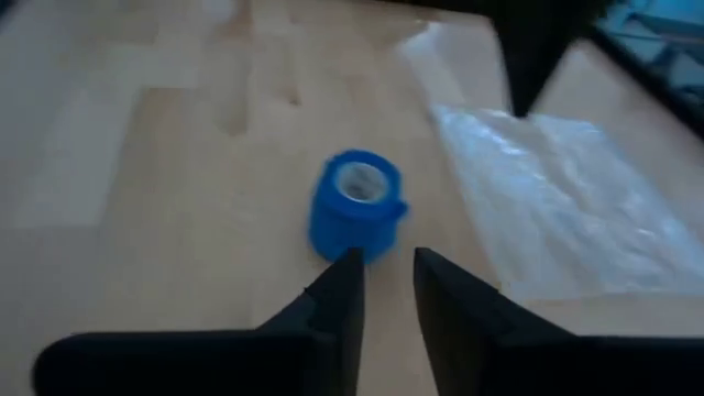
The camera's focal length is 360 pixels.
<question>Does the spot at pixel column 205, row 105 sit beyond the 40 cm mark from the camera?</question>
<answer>no</answer>
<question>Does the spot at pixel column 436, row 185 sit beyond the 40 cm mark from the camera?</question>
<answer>no</answer>
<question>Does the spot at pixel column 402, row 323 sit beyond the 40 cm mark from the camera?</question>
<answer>no</answer>
